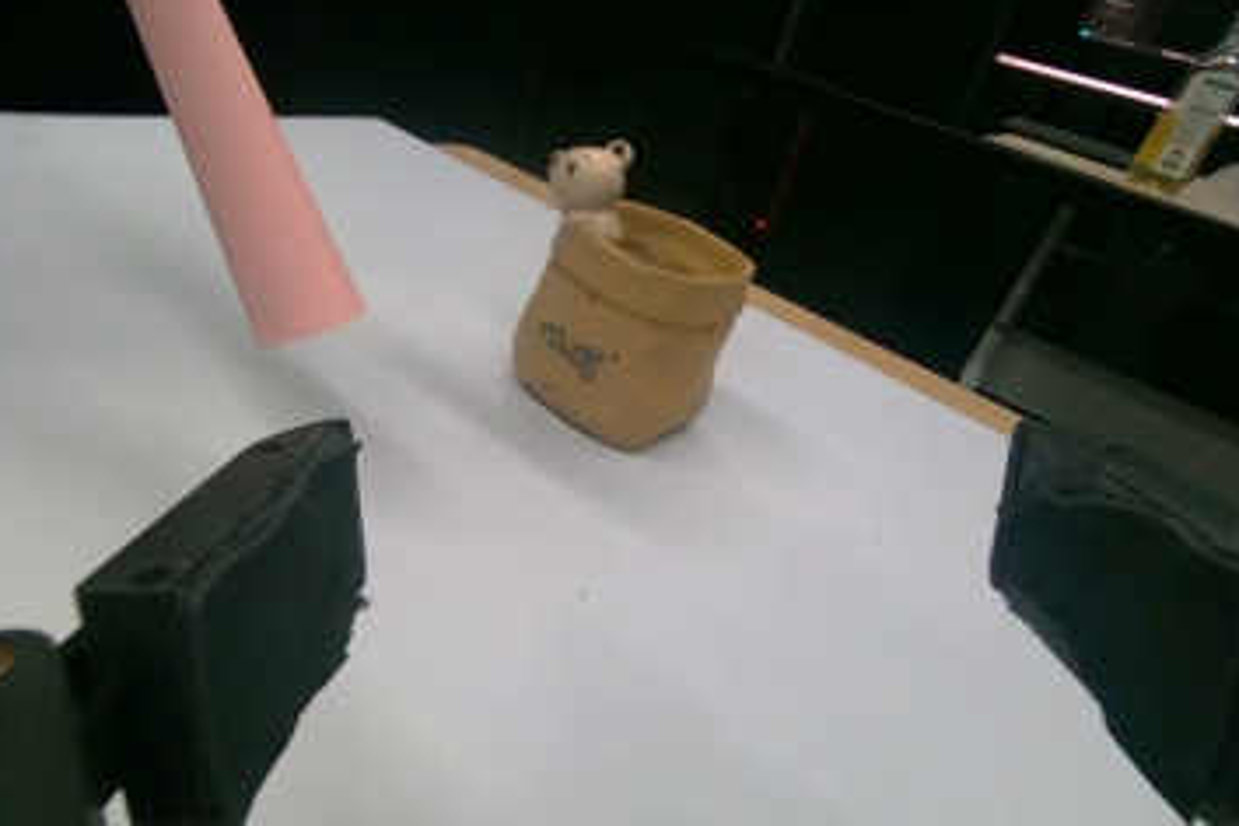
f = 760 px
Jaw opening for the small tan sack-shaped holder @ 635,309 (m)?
I'd estimate 0.074 meters.
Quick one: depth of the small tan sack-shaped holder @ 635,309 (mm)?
Maybe 274 millimeters.
